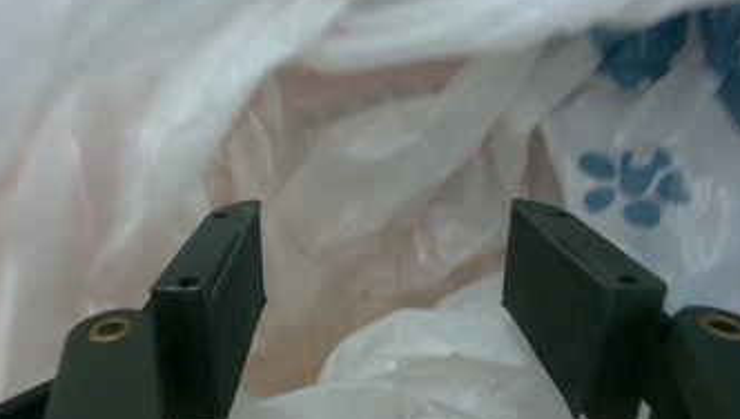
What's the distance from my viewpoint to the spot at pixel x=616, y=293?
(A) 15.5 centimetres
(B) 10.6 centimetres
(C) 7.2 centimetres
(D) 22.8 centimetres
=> (C) 7.2 centimetres
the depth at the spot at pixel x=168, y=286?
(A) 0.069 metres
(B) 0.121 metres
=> (A) 0.069 metres
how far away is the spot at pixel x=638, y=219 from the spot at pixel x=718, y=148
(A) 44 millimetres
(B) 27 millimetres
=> (B) 27 millimetres
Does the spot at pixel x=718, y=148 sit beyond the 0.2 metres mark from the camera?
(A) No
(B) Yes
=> (A) No
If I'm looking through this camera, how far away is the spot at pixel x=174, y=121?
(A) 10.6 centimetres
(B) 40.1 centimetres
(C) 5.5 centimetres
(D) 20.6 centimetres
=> (A) 10.6 centimetres
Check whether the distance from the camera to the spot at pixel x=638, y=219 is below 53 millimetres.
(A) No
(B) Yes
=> (A) No
